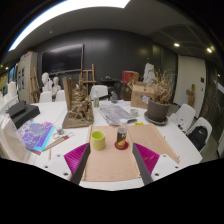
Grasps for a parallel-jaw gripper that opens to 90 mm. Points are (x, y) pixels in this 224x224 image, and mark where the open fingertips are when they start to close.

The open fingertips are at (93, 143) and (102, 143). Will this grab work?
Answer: No

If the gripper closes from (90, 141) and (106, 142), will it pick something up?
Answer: Yes

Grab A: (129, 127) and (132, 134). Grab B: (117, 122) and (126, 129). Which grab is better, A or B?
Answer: B

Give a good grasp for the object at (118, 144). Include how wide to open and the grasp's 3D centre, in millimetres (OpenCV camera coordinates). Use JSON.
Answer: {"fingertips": [[116, 125], [129, 124]], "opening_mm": 75, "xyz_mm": [57, 74, 474]}

